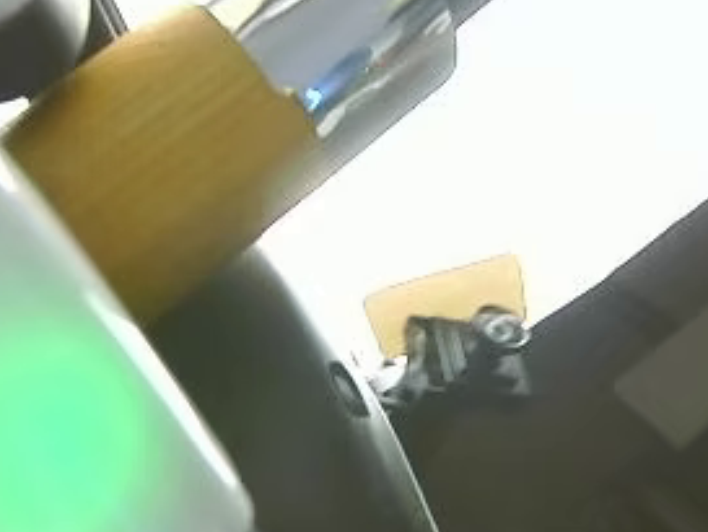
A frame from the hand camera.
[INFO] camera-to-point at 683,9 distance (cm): 56.6
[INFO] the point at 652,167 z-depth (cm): 66.1
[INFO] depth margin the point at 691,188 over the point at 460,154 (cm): 19.7
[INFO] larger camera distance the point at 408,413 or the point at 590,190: point at 590,190
